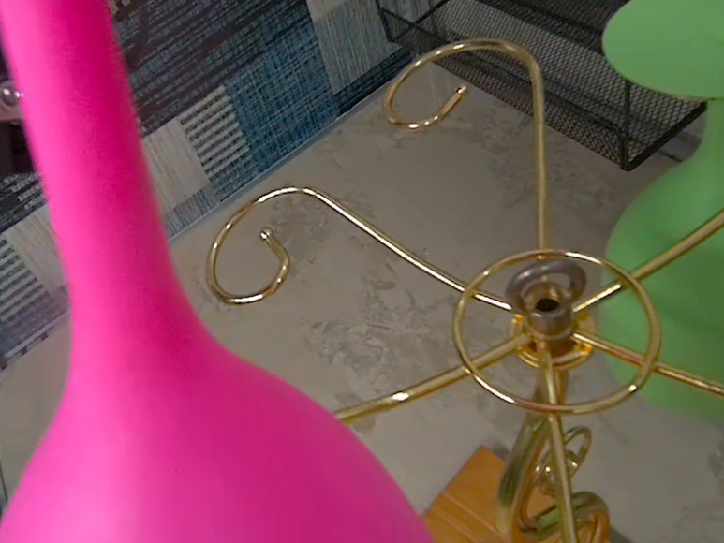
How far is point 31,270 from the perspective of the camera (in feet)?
2.435

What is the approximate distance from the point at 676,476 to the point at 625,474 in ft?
0.100

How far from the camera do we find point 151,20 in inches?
26.53

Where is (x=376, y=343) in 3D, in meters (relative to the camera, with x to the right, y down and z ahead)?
(0.008, 0.062, 0.614)

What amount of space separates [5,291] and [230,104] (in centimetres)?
36.7

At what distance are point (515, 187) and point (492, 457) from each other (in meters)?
0.286

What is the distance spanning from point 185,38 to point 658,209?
579 mm

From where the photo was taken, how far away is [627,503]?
0.495 meters

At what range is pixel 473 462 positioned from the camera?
0.508 meters

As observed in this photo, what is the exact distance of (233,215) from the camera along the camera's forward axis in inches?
29.54

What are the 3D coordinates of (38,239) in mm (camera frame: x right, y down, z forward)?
(-405, -37, 728)

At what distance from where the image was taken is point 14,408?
0.662 m

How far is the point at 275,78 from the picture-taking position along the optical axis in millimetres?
813

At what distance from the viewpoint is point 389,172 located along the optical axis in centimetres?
74.9

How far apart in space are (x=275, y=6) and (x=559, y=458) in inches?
26.00

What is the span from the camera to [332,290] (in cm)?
66.2

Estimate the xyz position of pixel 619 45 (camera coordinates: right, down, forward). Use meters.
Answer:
(0.091, -0.079, 0.255)
